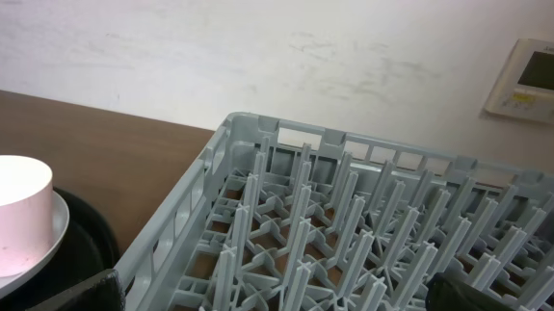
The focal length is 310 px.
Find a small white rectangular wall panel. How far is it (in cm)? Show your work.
Pixel: (540, 77)
Edges: (529, 119), (544, 41)
Apparent size = √((544 − 529)² + (119 − 41)²) = 79 px
True size ≈ 12.9 cm
Depth = focal length × true size / apparent size = 310 × 12.9 / 79 = 50.6 cm
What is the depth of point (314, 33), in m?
0.531
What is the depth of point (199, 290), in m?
0.276
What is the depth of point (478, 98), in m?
0.551
